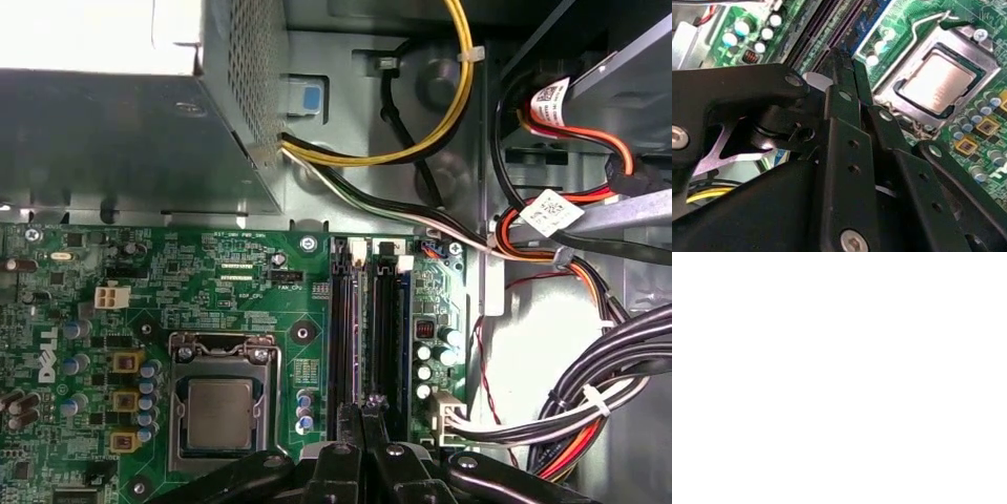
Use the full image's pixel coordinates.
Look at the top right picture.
(1) How far is point 935,89 from where the picture was taken?
A) 4 centimetres B) 20 centimetres C) 12 centimetres D) 7 centimetres
Solution: B
(2) What's the distance to point 726,34 from the camera position?
A) 9 centimetres B) 4 centimetres C) 18 centimetres
Solution: C
(3) Measured from the camera, is point 790,21 farther than point 934,143?
A) No B) Yes
Solution: B
(4) How much distance separates the camera from the socket at 937,81?
A) 5 centimetres B) 20 centimetres C) 3 centimetres D) 10 centimetres
Solution: B
(5) How far away from the viewer does point 757,110 sit?
A) 11 centimetres B) 45 centimetres C) 5 centimetres D) 22 centimetres
Solution: A
(6) If I drew a straight line from the socket at 937,81 to point 790,21, how long would it be?
A) 1 centimetre B) 2 centimetres C) 9 centimetres D) 5 centimetres
Solution: C
(7) Would you say point 810,31 sits under 28 centimetres away from the camera?
A) Yes B) No
Solution: A
(8) Camera distance of point 704,228?
A) 9 centimetres B) 4 centimetres C) 6 centimetres D) 3 centimetres
Solution: C
